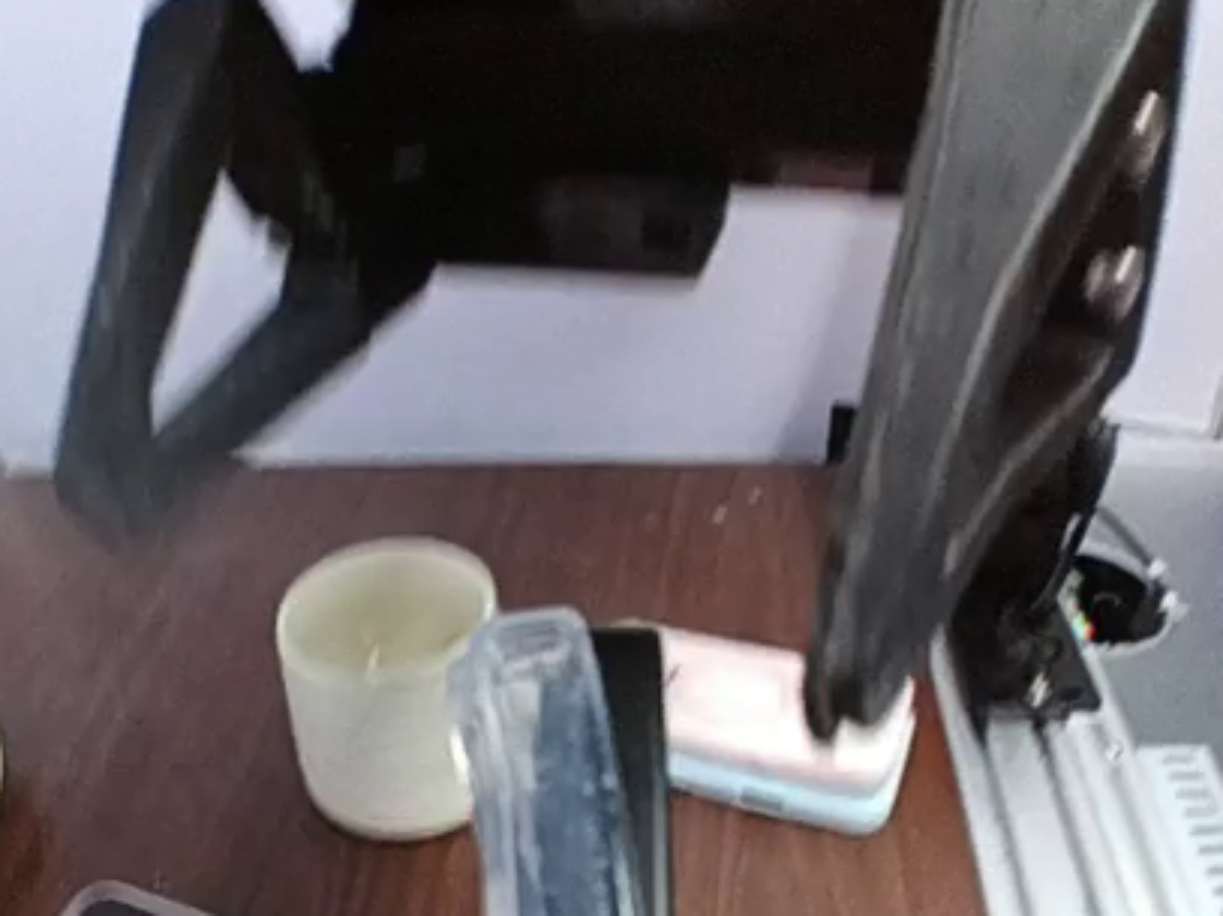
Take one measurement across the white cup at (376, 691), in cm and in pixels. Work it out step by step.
Physical span ≈ 12.5 cm
Opposite edges: (360, 833), (394, 541)
Span in the image = √((394 - 360)² + (833 - 541)²) = 294 px
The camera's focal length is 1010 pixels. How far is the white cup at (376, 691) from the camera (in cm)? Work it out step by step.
Distance from the camera = focal length · physical span / span in the image = 1010 · 12.5 / 294 = 42.9 cm
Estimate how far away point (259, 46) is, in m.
0.114
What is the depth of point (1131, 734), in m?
0.427
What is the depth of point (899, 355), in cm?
7.6
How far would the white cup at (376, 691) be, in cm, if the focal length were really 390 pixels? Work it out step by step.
Distance from the camera = focal length · physical span / span in the image = 390 · 12.5 / 294 = 16.6 cm
